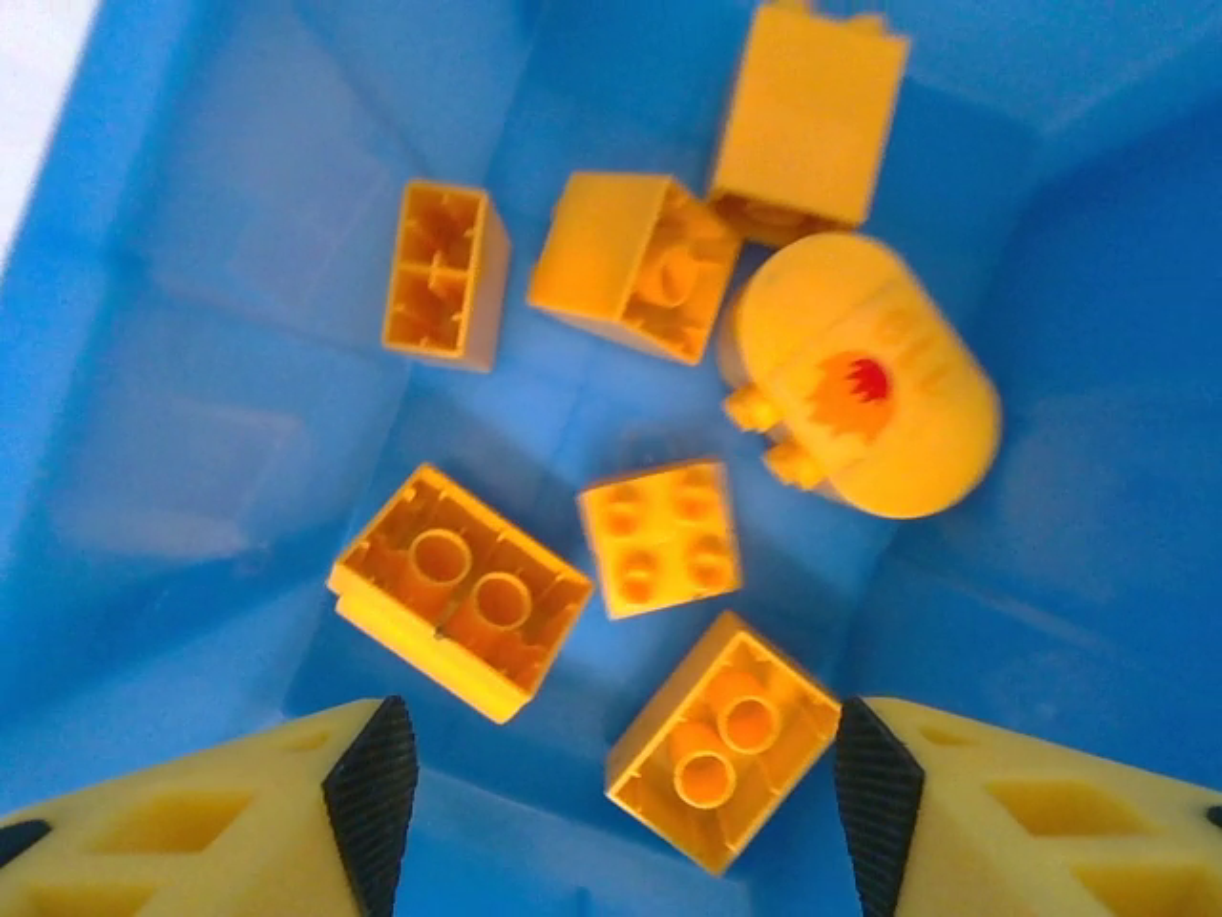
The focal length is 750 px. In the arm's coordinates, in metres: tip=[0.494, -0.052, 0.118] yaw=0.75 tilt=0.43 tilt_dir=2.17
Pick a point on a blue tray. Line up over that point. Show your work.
Blue tray: pixel (231, 438)
Going straight down, the gripper lands at: (600, 605)
Offset right in the picture ≈ -0.055 m
Offset up in the picture ≈ 0.038 m
Picture right, in the arm's axes = (cos(yaw), sin(yaw)) = (cos(0.75), sin(0.75)) = (0.732, 0.682)
Picture up, in the arm's axes = (-sin(yaw), cos(yaw)) = (-0.682, 0.732)
Move = offset right * picture right + offset up * picture up = -0.055 * (0.732, 0.682) + 0.038 * (-0.682, 0.732) = (-0.066, -0.010) m
Goal = tip + move = (0.494, -0.052) + (-0.066, -0.010) = (0.428, -0.062) m
Distance to move = sqrt((-0.066)^2 + (-0.010)^2) = 0.067 m
Lined up to begin with (within 0.02 m)? 0.067 >= 0.02, so no
